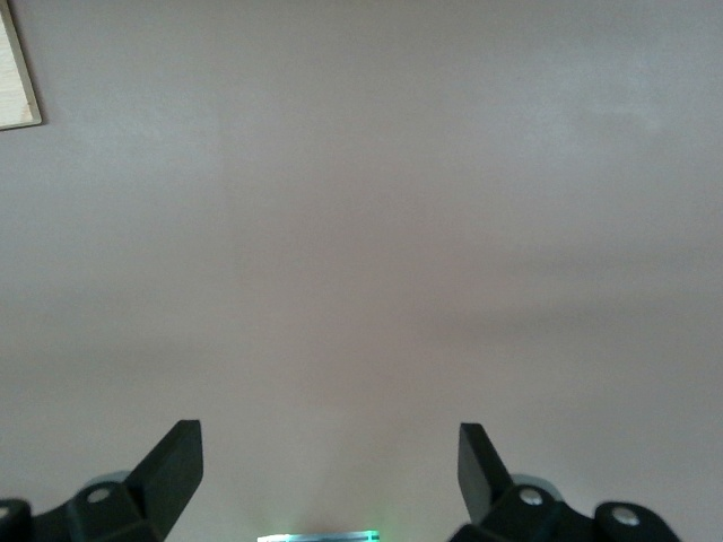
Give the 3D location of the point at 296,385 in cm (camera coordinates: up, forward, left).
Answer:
(-16.5, 63.9, 9.9)

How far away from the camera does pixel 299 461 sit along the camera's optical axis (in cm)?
66.9

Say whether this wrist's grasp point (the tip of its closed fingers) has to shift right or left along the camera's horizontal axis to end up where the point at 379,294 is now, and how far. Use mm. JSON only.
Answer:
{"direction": "right", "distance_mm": 31}

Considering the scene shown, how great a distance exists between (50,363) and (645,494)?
0.934 metres

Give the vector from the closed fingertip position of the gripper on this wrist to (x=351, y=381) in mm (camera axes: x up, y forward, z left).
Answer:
(-99, 475, 7)

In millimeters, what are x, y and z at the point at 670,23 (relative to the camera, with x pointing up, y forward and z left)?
(308, 534, -377)

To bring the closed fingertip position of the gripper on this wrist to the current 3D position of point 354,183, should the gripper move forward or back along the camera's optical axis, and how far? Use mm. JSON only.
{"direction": "forward", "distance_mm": 410}

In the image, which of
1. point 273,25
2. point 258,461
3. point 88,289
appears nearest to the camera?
point 273,25

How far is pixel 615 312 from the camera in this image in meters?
0.622

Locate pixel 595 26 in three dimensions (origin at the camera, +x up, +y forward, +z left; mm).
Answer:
(304, 534, -286)

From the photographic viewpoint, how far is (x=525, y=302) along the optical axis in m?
0.616

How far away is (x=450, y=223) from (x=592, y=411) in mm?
368

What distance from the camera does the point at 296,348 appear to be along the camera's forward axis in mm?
626

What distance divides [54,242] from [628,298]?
2.616 ft

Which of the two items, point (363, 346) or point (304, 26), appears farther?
point (363, 346)

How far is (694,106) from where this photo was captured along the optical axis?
55.8cm

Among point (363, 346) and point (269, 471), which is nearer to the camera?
point (363, 346)

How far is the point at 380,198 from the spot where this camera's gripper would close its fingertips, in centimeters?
44.5

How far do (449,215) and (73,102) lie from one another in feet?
1.636

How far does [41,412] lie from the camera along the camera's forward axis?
641 millimetres

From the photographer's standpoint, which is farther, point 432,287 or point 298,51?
point 432,287

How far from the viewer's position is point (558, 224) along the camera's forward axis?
1.937ft

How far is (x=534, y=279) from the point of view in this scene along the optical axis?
0.608 m

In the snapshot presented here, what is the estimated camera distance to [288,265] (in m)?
0.597

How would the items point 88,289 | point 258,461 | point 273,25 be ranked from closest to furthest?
1. point 273,25
2. point 88,289
3. point 258,461

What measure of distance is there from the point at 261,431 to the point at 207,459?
0.098m

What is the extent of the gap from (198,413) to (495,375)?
0.443 meters
